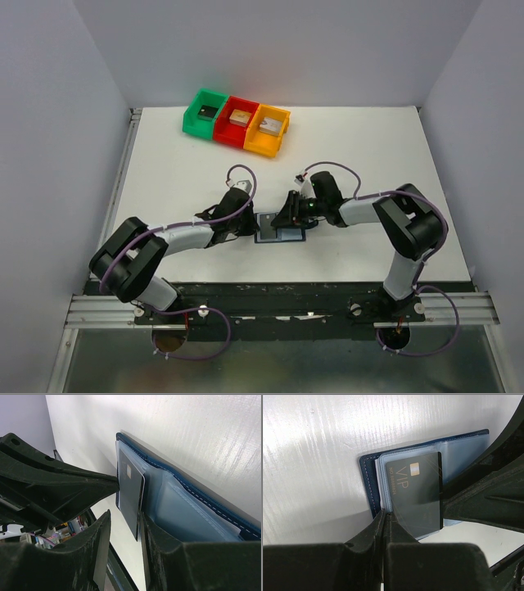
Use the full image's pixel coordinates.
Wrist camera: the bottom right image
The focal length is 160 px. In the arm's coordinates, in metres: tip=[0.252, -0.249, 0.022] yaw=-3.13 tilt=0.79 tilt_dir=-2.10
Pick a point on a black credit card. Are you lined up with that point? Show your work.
Black credit card: at (416, 493)
Going straight down, the gripper lands at: (384, 512)
Error right in the image ≈ 0.027 m
Error up in the image ≈ 0.020 m
Image right, in the arm's axes = (cos(yaw), sin(yaw)) = (cos(-3.13), sin(-3.13)) = (-1.000, -0.012)
Image up, in the arm's axes = (-sin(yaw), cos(yaw)) = (0.012, -1.000)
Move = error right × image right + error up × image up = 0.027 × (-1.000, -0.012) + 0.020 × (0.012, -1.000) = (-0.027, -0.020) m
Goal = tip + move = (0.252, -0.249) + (-0.027, -0.020) = (0.225, -0.269) m
Length of the move = √((-0.027)² + (-0.020)²) = 0.034 m
Lined up (within 0.02 m)? 0.034 ≥ 0.02, so no
